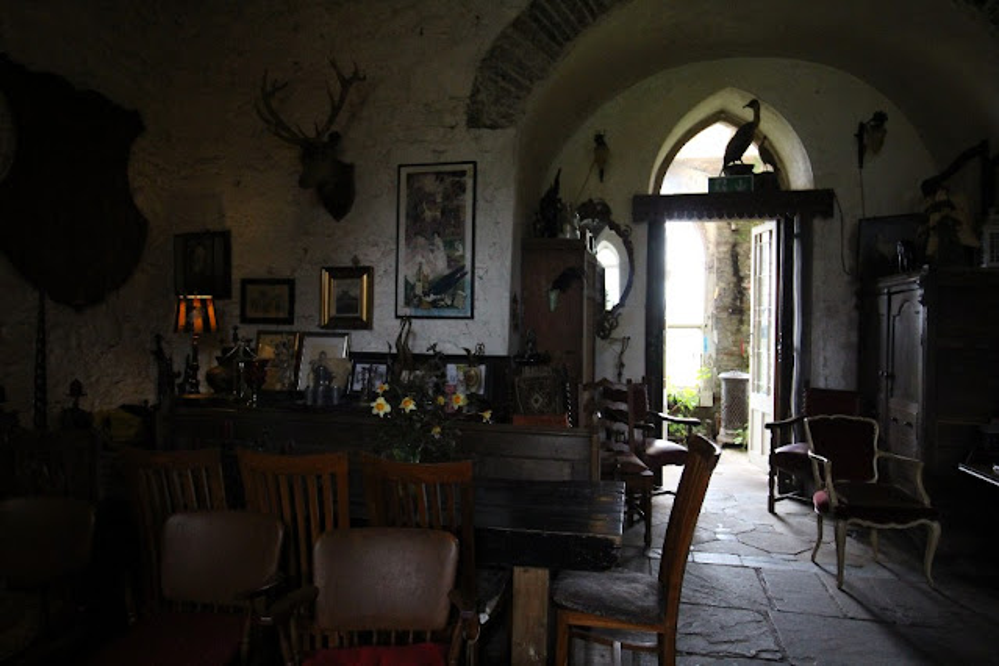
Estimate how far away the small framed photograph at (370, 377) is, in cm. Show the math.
Endpoints: (350, 377), (387, 377)
True span ≈ 30.9 cm
Span in pixels = 387 − 350 = 37 px
Focal length ≈ 600 px
Distance = focal length × true span ÷ span in pixels = 600 × 30.9 ÷ 37 = 501.1 cm
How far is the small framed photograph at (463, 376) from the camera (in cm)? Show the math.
Endpoints: (446, 378), (485, 378)
True span ≈ 30.5 cm
Span in pixels = 485 − 446 = 39 px
Distance = focal length × true span ÷ span in pixels = 600 × 30.5 ÷ 39 = 469.2 cm
